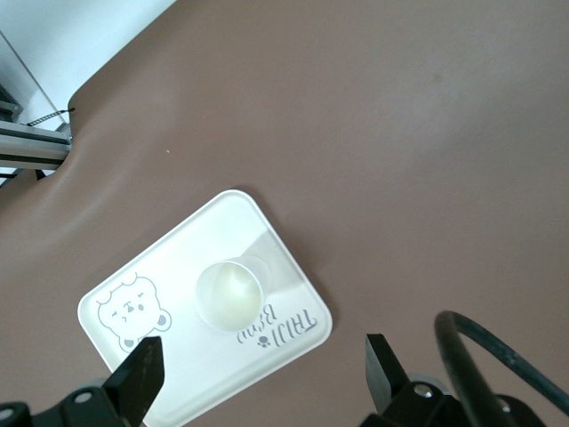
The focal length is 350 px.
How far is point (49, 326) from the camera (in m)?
0.502
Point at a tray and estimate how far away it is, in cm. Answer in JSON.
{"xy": [160, 266], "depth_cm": 45.8}
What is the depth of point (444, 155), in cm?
38.4
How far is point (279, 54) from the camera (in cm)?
41.0
